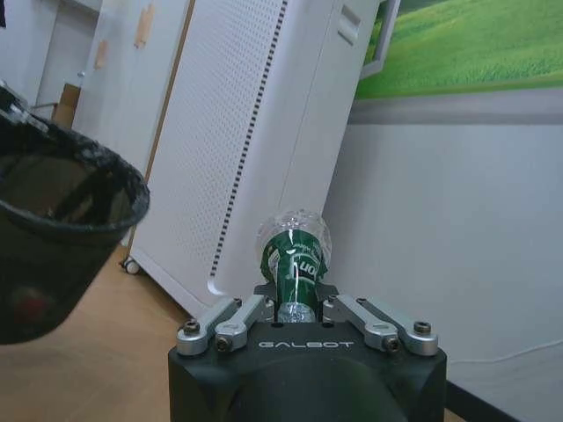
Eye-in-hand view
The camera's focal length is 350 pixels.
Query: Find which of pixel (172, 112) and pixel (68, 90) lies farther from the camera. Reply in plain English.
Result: Pixel (68, 90), by depth.
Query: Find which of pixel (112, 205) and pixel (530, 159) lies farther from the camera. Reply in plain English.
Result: Pixel (530, 159), by depth.
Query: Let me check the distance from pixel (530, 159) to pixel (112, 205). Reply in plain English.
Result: I get 0.880 m.
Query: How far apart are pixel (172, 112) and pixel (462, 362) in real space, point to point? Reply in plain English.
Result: 1.078 m or so.
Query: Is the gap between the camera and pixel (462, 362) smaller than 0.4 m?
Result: no
